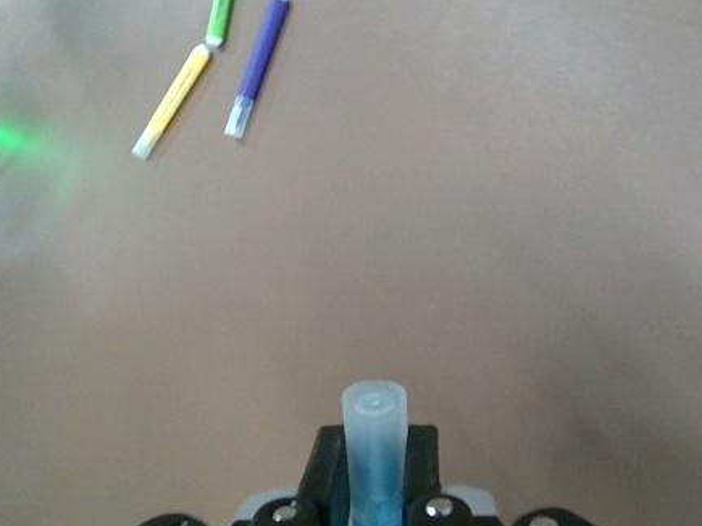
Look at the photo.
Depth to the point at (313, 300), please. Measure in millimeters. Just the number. 468
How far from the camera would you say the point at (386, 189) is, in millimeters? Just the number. 440
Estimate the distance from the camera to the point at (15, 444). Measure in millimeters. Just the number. 741
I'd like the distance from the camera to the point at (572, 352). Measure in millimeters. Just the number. 332
